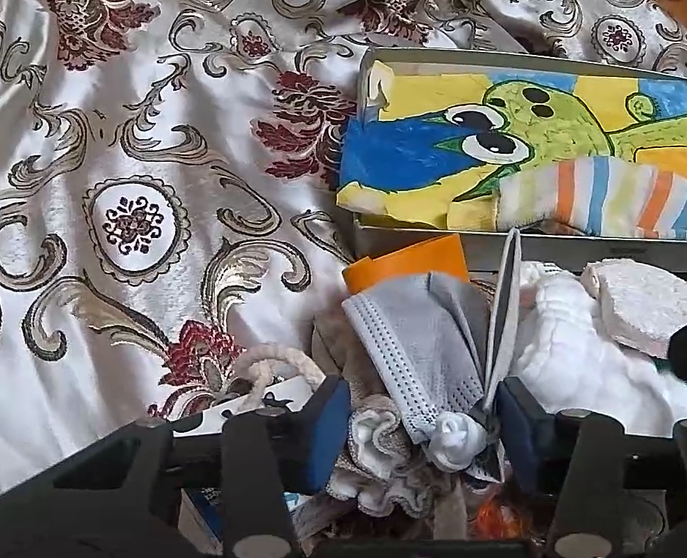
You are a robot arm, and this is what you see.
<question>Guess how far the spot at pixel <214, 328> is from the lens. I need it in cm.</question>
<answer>approx. 26.5 cm</answer>
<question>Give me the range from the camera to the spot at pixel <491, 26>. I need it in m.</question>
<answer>approx. 0.600 m</answer>
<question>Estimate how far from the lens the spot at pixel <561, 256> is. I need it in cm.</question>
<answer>approx. 32.0 cm</answer>
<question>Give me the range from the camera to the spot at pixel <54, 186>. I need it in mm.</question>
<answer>approx. 287 mm</answer>
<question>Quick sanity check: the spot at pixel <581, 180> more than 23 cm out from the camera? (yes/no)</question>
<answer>yes</answer>
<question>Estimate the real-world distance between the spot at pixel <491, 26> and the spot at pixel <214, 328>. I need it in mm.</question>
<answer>approx. 528 mm</answer>
